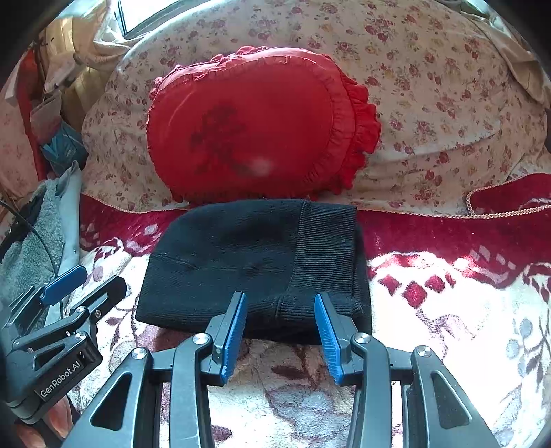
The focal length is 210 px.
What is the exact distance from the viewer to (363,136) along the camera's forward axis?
28.6 cm

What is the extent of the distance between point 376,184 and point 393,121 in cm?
13.4

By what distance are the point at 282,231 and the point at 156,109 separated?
345 mm

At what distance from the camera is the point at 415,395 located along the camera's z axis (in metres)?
0.049

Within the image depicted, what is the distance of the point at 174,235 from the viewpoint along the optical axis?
215mm

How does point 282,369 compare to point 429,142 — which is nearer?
point 282,369

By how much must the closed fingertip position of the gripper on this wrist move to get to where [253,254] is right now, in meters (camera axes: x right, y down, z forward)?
(-0.023, -0.027, 0.067)

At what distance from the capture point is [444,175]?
1.025 ft

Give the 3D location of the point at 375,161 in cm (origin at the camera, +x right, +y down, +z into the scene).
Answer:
(17.9, -15.1, 33.6)

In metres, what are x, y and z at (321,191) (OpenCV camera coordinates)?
(0.082, -0.097, 0.378)

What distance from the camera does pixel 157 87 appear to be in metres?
0.295

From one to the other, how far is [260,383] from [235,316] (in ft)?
0.332

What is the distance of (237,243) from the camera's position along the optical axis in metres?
0.206

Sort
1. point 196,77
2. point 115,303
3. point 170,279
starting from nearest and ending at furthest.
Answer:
1. point 115,303
2. point 170,279
3. point 196,77

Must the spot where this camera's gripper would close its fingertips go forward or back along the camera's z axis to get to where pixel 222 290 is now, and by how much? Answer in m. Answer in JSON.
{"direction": "forward", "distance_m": 0.047}

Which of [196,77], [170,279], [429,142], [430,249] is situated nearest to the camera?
[170,279]

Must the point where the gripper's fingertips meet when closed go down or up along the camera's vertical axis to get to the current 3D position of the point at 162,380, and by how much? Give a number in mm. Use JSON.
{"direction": "down", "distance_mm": 18}

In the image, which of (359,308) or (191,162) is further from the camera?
(191,162)

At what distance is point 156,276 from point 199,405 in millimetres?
173

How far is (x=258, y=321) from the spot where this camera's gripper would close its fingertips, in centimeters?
2.6

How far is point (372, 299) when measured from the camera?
0.616ft

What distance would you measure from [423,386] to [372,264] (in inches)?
7.16

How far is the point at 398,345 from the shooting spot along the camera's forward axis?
6.00 inches

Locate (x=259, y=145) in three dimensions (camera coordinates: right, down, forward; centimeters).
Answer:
(-2.5, -14.6, 28.9)

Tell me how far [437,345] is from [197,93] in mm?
450

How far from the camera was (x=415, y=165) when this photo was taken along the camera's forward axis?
1.055ft

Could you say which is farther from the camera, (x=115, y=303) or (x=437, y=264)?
(x=437, y=264)
